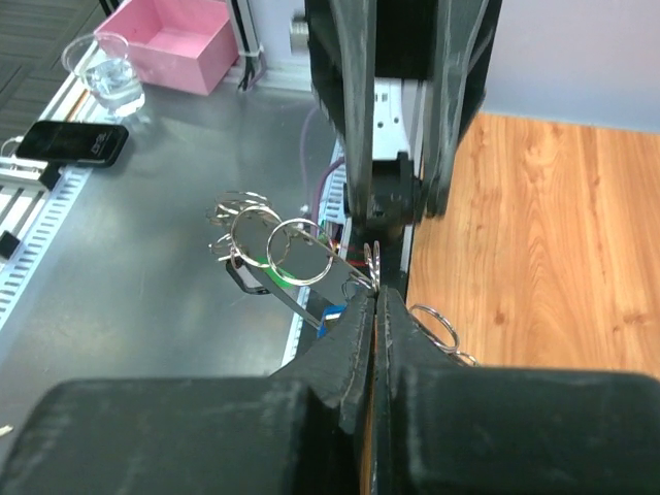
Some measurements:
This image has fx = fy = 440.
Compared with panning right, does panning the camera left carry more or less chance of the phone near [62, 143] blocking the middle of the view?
more
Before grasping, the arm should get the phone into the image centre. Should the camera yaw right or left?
left
